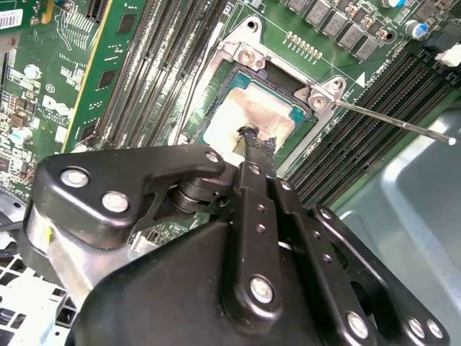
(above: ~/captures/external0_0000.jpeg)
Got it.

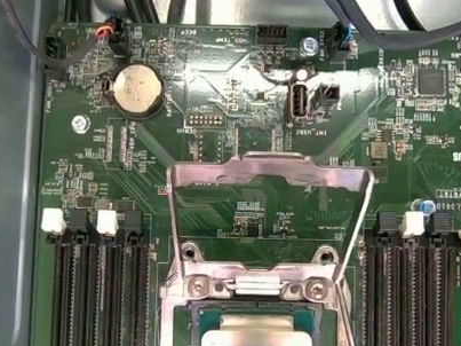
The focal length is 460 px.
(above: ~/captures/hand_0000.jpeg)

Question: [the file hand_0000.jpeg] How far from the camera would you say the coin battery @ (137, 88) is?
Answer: Depth: 18.5 centimetres.

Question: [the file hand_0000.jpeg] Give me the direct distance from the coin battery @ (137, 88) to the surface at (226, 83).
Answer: It's about 3.6 centimetres.

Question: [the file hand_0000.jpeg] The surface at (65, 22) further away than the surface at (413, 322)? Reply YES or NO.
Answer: YES

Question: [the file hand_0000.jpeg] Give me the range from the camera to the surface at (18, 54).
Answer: The camera is 17.3 centimetres from the surface at (18, 54).

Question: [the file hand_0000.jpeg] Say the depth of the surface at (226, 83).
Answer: 19.1 centimetres, roughly.

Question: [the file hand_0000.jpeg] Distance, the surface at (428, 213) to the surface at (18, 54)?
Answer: The distance is about 16.9 centimetres.

